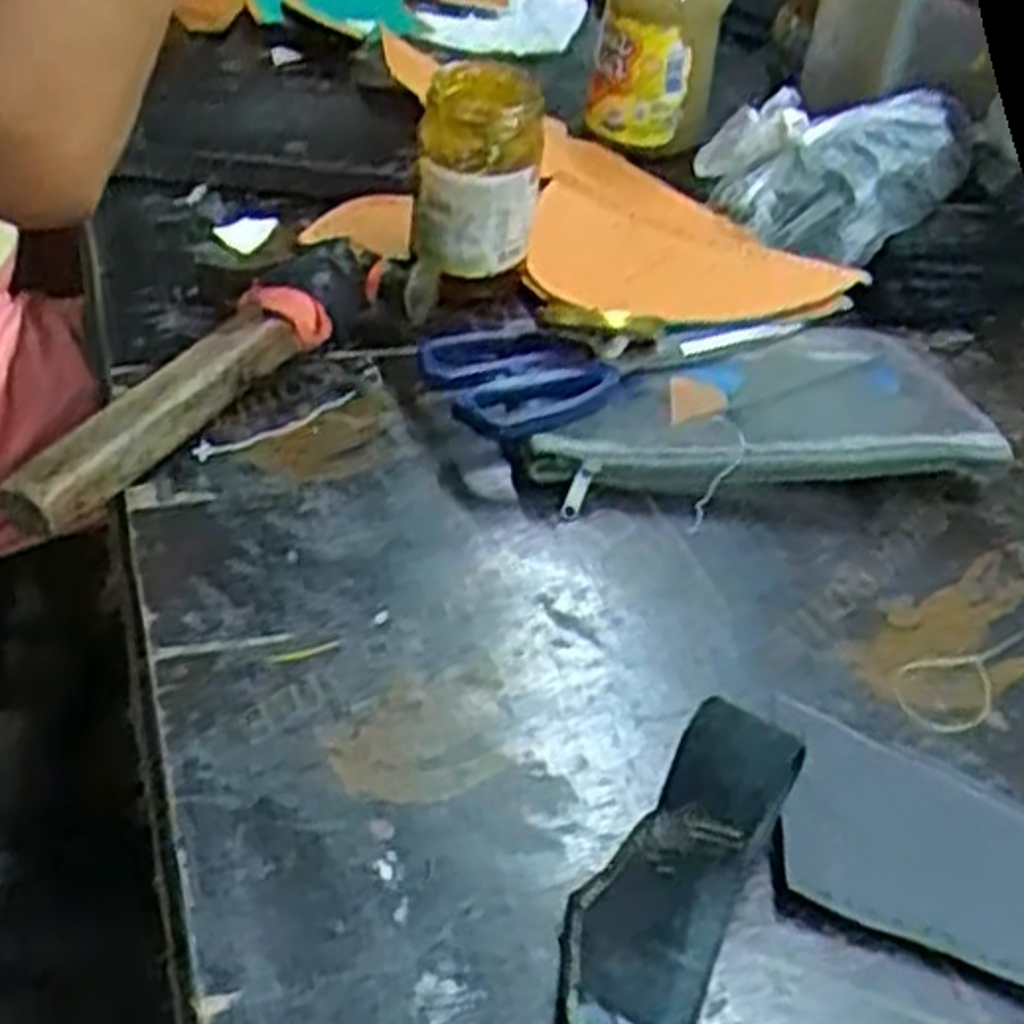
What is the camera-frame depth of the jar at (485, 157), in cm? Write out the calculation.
Opposite edges: (487, 60), (472, 281)
Real size across the view ≈ 10.6 cm
Apparent size = sqrt((487 - 472)^2 + (281 - 60)^2) = 222 px
Focal length ≈ 1330 px
Depth = focal length * real size / apparent size = 1330 * 10.6 / 222 = 63.5 cm
